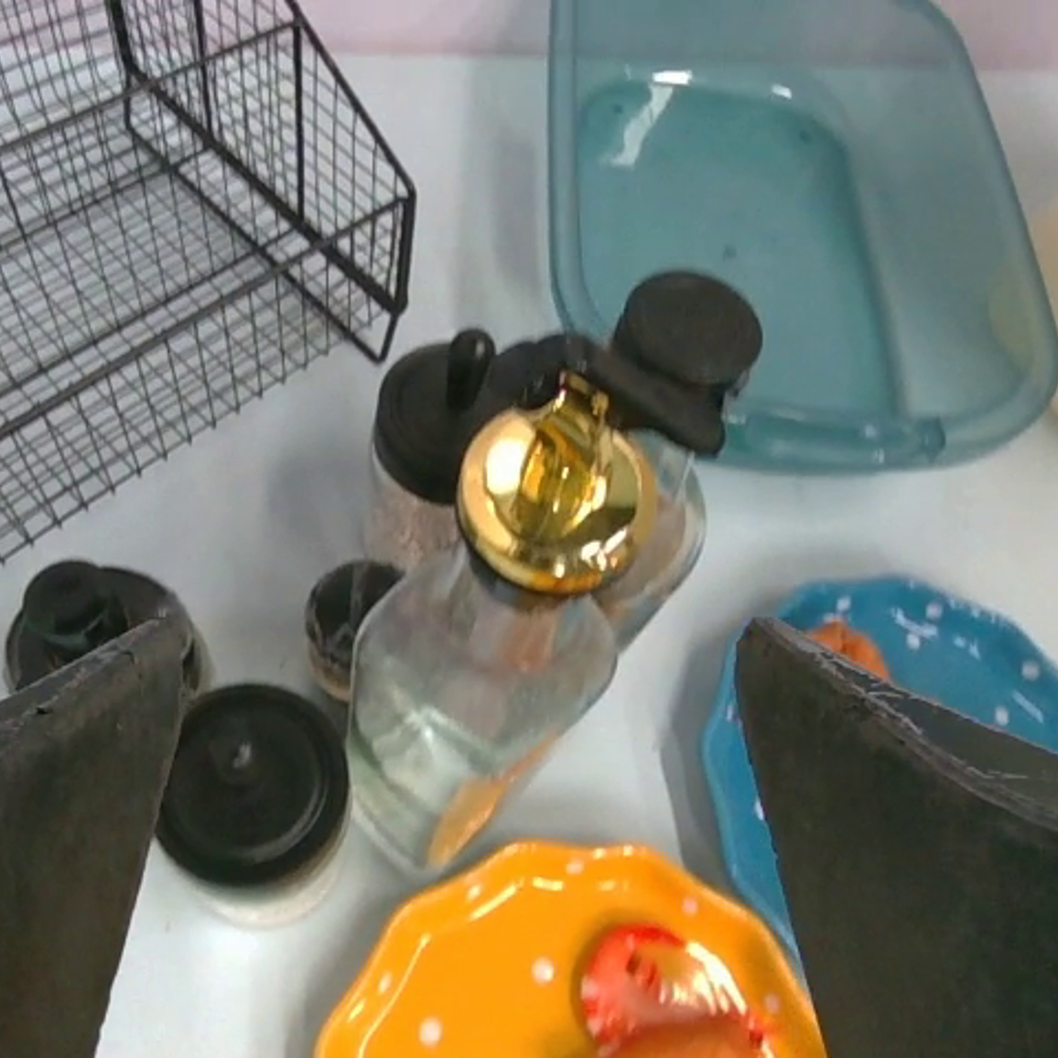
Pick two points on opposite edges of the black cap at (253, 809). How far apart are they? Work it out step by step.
Actual span ≈ 5.9 cm
Endpoints: (234, 887), (283, 690)
Span in the image = sqrt((283 - 234)^2 + (887 - 690)^2) = 203 px
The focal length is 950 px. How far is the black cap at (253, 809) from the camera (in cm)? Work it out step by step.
Distance = focal length * actual span / span in the image = 950 * 5.9 / 203 = 27.6 cm
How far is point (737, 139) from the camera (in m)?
0.619
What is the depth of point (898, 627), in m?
0.453
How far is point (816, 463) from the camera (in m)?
0.429
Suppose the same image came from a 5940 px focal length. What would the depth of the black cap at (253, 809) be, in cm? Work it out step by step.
Distance = focal length * actual span / span in the image = 5940 * 5.9 / 203 = 172.6 cm
